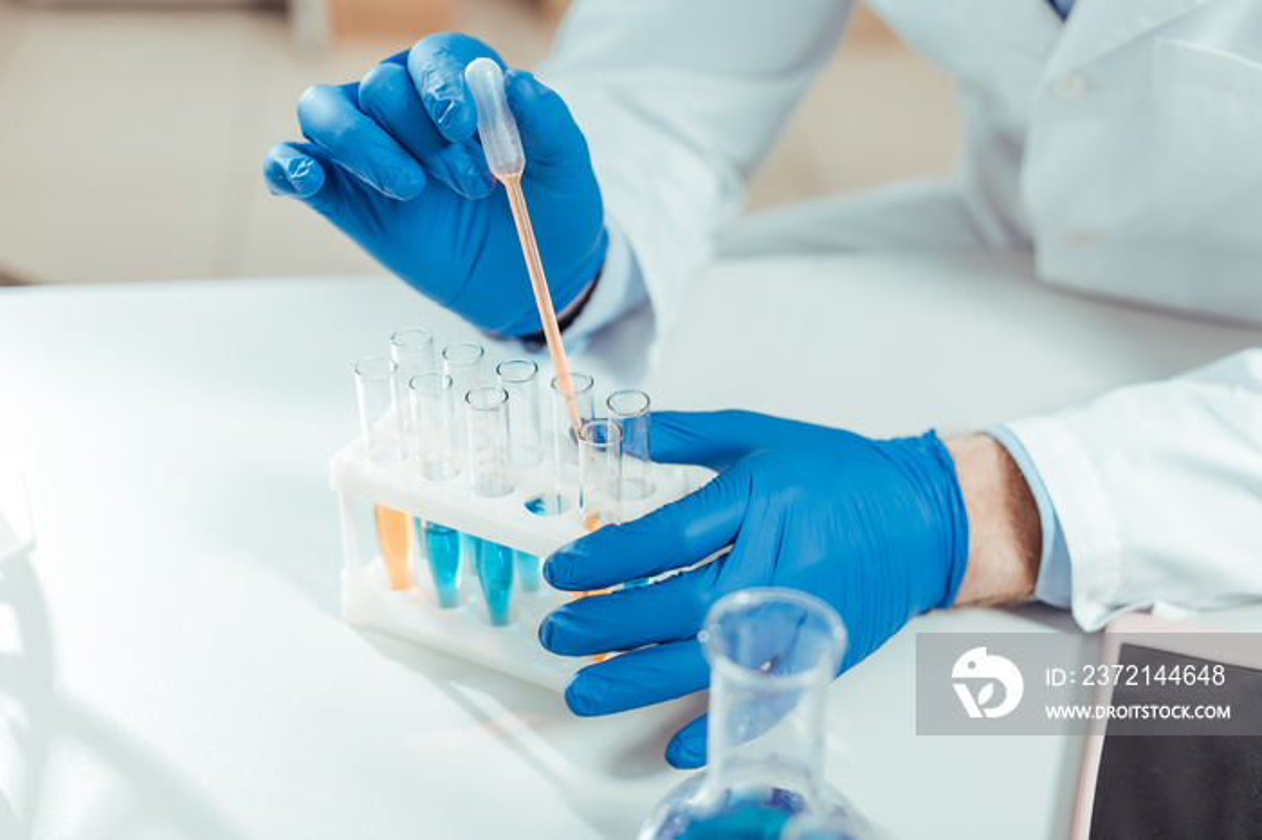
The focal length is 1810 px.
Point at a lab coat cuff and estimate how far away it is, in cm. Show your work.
Pixel: (1075, 520)
Opposite edges: (1042, 419), (1107, 620)
Apparent size = √((1107 − 1042)² + (620 − 419)²) = 211 px
Real size ≈ 8.8 cm
Distance = focal length × real size / apparent size = 1810 × 8.8 / 211 = 75.5 cm
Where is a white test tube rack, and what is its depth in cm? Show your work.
Pixel: (471, 521)
Opposite edges: (345, 550), (695, 489)
Apparent size = √((695 − 345)² + (550 − 489)²) = 355 px
Real size ≈ 13.8 cm
Distance = focal length × real size / apparent size = 1810 × 13.8 / 355 = 70.4 cm
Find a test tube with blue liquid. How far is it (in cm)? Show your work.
Pixel: (491, 489)
Opposite edges: (485, 388), (498, 626)
Apparent size = √((498 − 485)² + (626 − 388)²) = 238 px
Real size ≈ 9.3 cm
Distance = focal length × real size / apparent size = 1810 × 9.3 / 238 = 70.7 cm
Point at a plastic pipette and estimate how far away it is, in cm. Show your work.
Pixel: (509, 177)
Opposite edges: (480, 58), (577, 433)
Apparent size = √((577 − 480)² + (433 − 58)²) = 387 px
Real size ≈ 14.9 cm
Distance = focal length × real size / apparent size = 1810 × 14.9 / 387 = 69.7 cm
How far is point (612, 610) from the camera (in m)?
0.669
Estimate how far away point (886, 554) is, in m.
0.715
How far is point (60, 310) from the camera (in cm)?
91.3
